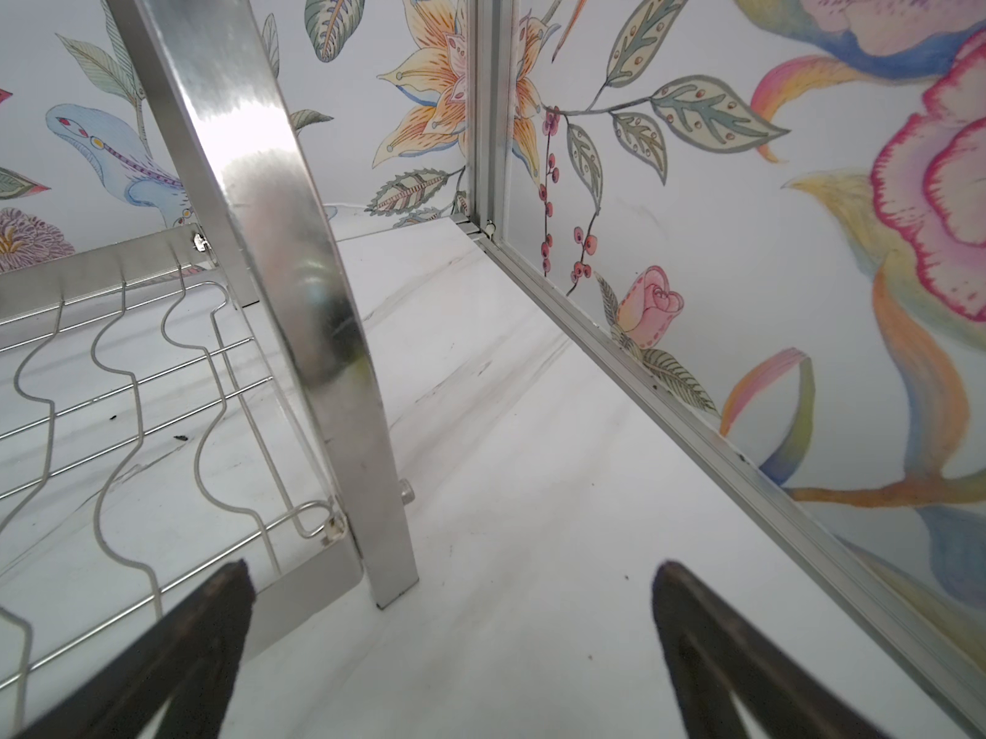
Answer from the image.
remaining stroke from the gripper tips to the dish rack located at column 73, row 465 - 12.1 cm
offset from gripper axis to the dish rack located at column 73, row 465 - Left: 20.8 cm, down: 7.2 cm
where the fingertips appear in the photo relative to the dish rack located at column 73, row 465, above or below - Below
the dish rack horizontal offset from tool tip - Left: 20.8 cm
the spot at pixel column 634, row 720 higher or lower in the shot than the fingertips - Lower
